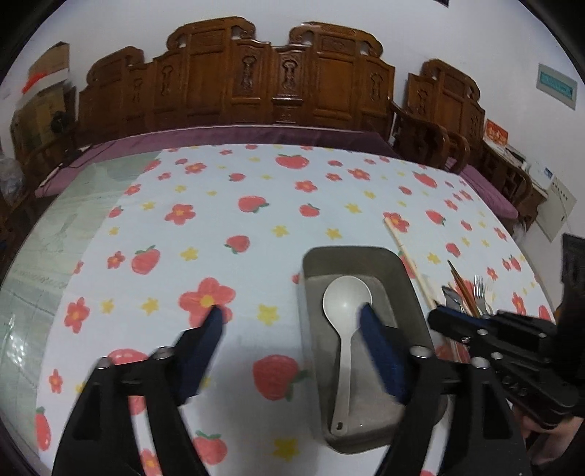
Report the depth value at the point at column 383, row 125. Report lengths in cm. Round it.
The camera is 108 centimeters from the point at column 383, row 125.
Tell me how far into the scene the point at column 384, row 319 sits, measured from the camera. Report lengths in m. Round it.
The camera is 0.25 meters from the point at column 384, row 319.
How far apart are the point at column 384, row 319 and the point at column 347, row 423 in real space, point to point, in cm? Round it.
My estimate is 13 centimeters.
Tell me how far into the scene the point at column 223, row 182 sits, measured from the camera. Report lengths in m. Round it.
I'd say 0.43 meters.
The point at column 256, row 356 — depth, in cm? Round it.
Depth: 21 centimeters.
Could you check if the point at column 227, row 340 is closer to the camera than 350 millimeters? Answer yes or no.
yes
